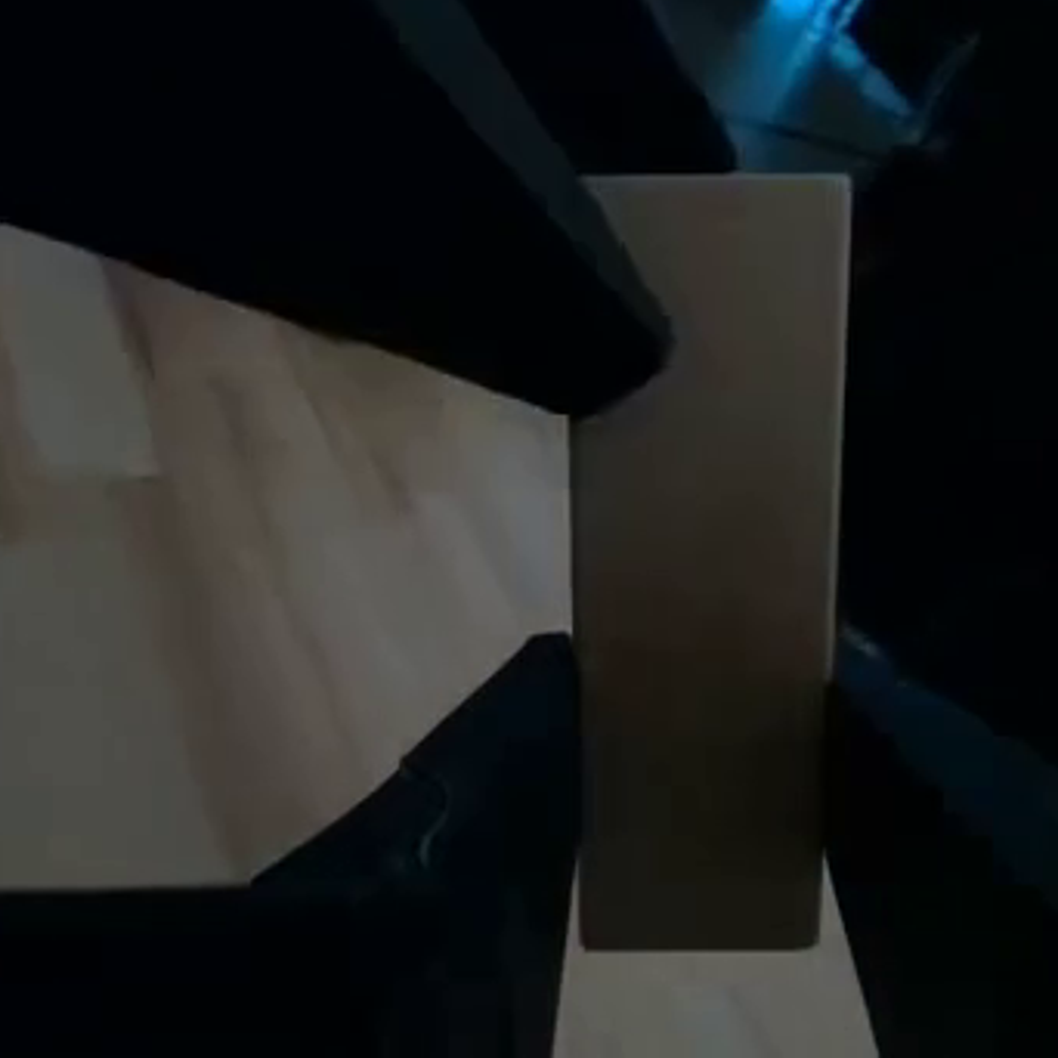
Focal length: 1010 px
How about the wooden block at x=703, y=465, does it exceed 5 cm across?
no
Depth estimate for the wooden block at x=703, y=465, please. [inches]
About 3.6 in from the camera.
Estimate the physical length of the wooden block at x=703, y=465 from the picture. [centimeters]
Best guess, 7.3 cm.
